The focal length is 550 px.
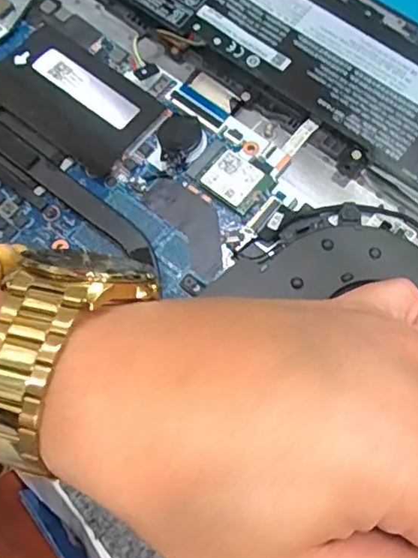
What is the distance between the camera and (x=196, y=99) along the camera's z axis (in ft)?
0.861

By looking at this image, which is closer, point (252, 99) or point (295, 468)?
point (295, 468)

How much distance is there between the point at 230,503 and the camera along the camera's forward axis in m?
0.125

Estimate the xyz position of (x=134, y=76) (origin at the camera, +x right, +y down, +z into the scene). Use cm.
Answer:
(-3.4, -9.5, 26.6)

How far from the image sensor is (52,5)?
28.6cm

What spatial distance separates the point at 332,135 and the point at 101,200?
11.0 cm

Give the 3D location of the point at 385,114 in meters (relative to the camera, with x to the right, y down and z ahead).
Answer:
(0.082, -0.075, 0.249)

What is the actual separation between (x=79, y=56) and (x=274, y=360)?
203 mm

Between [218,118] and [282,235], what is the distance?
67 millimetres

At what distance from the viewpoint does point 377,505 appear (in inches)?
4.71

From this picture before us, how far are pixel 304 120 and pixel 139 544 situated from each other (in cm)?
19.6

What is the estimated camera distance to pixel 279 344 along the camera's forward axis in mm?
138

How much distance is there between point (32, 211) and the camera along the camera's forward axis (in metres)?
0.250

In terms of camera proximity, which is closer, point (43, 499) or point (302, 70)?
point (302, 70)

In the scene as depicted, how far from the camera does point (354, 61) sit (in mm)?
259

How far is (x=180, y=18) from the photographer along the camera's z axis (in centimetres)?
27.6

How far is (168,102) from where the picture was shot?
0.263m

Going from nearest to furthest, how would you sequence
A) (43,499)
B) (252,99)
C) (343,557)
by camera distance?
(343,557) < (252,99) < (43,499)

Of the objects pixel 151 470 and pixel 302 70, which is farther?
pixel 302 70

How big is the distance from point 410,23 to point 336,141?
8.1 centimetres

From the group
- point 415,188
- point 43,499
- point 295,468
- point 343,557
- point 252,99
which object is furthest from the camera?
point 43,499

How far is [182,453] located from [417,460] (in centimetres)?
5.4

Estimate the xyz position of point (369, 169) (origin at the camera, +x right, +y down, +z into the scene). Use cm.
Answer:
(7.4, -5.0, 24.7)
